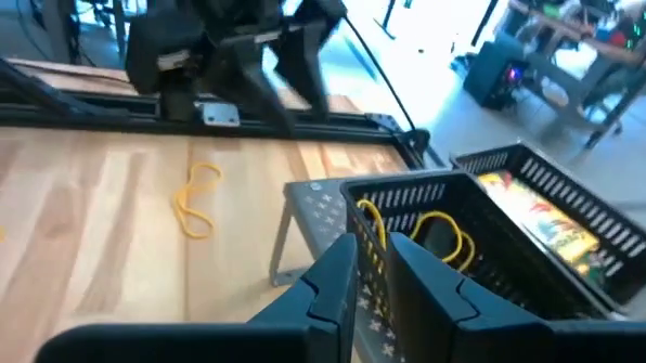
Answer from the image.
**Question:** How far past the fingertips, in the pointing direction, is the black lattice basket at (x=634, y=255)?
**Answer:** approx. 15 cm

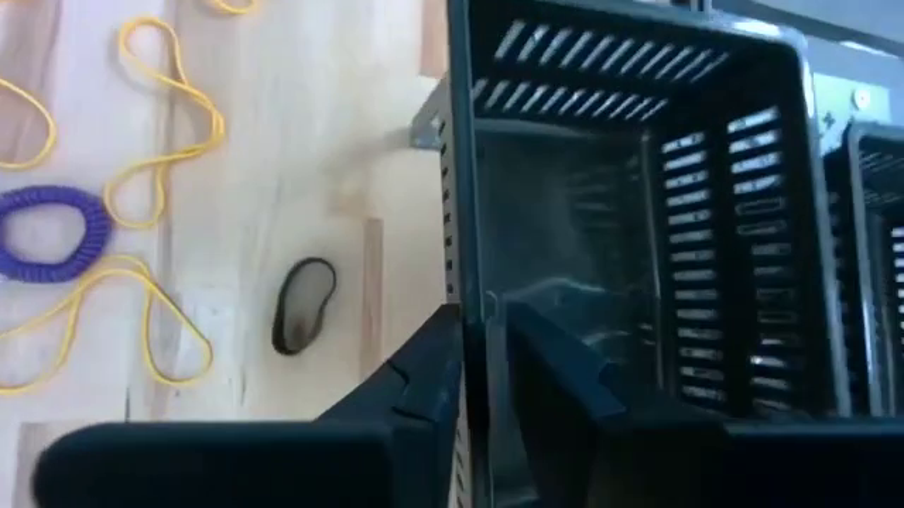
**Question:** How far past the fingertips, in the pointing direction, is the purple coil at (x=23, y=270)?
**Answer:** approx. 11 cm

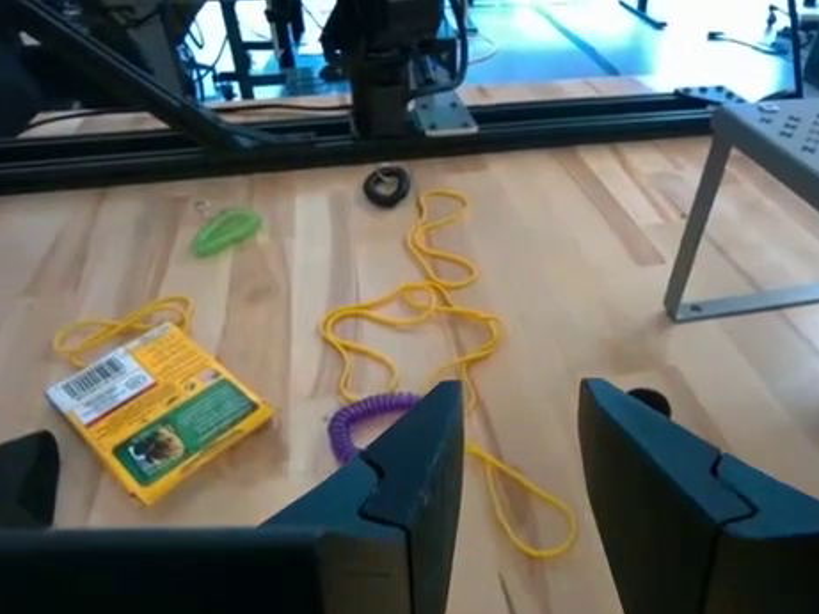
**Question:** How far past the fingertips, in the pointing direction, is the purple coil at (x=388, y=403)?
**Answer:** approx. 18 cm

